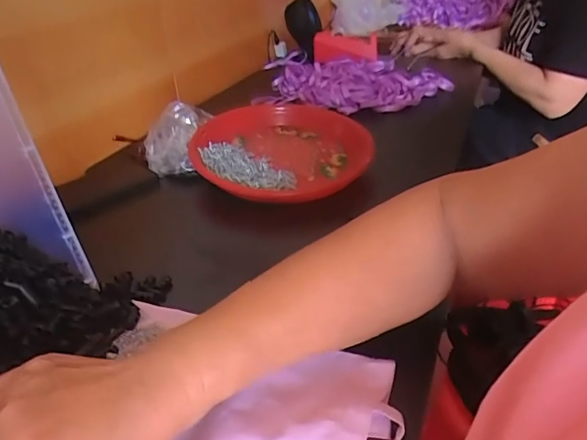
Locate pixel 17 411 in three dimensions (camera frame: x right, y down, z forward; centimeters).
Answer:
(-13.7, 9.5, 24.3)

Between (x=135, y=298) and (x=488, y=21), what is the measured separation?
1.482 meters

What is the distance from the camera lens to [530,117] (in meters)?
1.136

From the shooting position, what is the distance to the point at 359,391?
33.2cm

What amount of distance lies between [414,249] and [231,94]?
0.836 m

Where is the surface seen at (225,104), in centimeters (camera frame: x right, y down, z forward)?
(-14.7, -24.9, 105.3)

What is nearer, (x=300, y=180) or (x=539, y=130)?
(x=300, y=180)

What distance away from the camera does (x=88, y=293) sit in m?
0.419

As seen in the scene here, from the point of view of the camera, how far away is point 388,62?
1.117 metres

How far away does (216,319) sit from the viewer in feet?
0.996

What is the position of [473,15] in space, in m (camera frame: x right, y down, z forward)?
(0.581, -0.662, 1.576)

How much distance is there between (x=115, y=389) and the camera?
26.7cm

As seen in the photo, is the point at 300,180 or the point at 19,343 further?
the point at 300,180

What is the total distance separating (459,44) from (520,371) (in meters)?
1.084

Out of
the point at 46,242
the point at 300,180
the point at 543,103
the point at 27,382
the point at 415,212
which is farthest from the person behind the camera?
the point at 543,103

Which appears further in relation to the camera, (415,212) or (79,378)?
(415,212)

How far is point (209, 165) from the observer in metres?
0.614

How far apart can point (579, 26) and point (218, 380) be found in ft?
3.421

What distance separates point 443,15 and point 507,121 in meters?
0.682

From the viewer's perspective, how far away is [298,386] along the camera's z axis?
0.338 metres

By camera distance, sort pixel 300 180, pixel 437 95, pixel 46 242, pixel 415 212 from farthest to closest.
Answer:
pixel 437 95 → pixel 300 180 → pixel 46 242 → pixel 415 212

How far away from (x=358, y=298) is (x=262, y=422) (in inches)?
3.89

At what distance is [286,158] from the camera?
659 mm
